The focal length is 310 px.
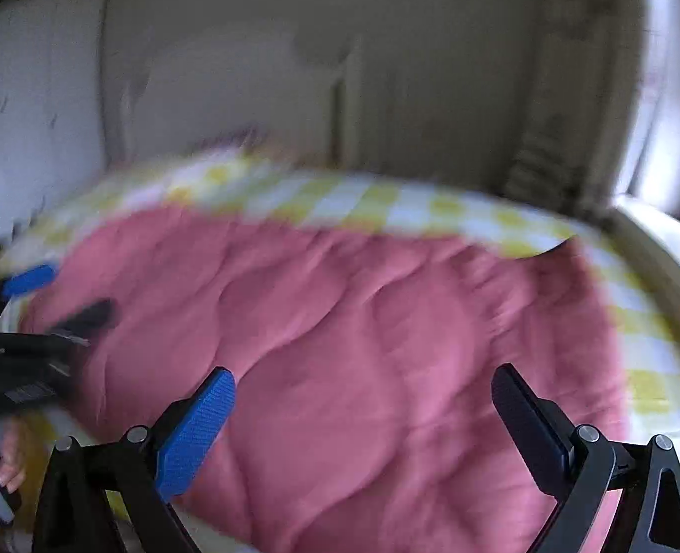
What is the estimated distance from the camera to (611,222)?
0.39 metres

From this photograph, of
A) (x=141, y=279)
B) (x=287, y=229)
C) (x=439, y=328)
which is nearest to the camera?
(x=439, y=328)

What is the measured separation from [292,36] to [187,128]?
66.4 centimetres

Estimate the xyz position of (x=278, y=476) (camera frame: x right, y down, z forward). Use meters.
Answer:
(-0.029, 0.087, 0.113)

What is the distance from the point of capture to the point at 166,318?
0.673 ft

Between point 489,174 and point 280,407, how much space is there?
3.781 feet

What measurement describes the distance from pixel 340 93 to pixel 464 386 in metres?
1.14

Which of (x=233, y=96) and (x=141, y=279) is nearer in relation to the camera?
(x=141, y=279)

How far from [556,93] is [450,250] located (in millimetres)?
719

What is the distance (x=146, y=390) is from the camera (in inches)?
5.97

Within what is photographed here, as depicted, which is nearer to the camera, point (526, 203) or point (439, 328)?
point (439, 328)

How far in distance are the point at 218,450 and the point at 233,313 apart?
0.348 feet

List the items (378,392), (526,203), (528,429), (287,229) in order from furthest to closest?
(526,203)
(287,229)
(378,392)
(528,429)

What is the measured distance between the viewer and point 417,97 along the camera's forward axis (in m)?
0.95

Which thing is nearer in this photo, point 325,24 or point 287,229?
point 287,229

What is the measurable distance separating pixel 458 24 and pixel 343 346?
3.807ft

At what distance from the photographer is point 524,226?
429 mm

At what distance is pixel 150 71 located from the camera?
1112mm

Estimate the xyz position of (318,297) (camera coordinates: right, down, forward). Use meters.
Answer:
(-0.016, 0.015, 0.228)

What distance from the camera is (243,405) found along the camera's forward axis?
14.5cm

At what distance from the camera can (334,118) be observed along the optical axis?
3.518 feet

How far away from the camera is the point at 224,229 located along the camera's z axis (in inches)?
13.01

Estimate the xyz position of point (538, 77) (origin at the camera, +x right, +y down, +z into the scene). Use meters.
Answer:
(0.544, -0.571, 0.599)
